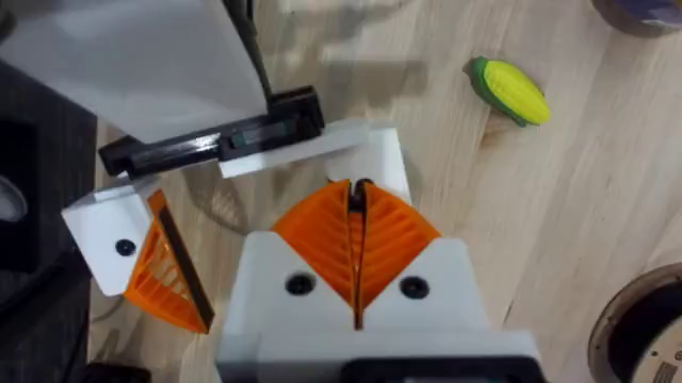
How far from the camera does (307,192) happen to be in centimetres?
38.6

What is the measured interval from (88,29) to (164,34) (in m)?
0.018

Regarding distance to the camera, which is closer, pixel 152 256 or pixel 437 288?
pixel 437 288

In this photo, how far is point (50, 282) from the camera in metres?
0.296

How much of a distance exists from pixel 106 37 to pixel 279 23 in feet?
0.845

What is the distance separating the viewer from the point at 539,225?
413 mm

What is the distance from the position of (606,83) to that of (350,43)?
0.252 m

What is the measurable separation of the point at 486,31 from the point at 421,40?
2.39 inches

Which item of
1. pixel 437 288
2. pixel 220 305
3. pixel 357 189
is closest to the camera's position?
pixel 437 288

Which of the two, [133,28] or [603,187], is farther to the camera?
[603,187]

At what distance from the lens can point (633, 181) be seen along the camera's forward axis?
0.407 m

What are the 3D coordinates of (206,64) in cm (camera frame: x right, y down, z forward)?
(-4.7, -4.1, 13.0)

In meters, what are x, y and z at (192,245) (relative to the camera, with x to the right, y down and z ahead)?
(-0.154, 0.060, 0.393)

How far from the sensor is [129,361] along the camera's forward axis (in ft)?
1.405

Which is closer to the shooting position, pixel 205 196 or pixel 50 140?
pixel 205 196

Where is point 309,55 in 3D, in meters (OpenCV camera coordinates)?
(-0.032, -0.118, 0.352)

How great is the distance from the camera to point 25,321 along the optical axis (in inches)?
10.58

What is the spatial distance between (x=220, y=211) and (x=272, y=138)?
233 millimetres

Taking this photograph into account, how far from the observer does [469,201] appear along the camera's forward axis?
40.1cm

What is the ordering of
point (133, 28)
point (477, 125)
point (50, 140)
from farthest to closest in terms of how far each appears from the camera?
point (50, 140) → point (477, 125) → point (133, 28)

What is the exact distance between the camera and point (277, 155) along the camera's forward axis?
0.179 meters

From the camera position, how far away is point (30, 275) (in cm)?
128.4

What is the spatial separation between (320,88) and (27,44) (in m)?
0.272
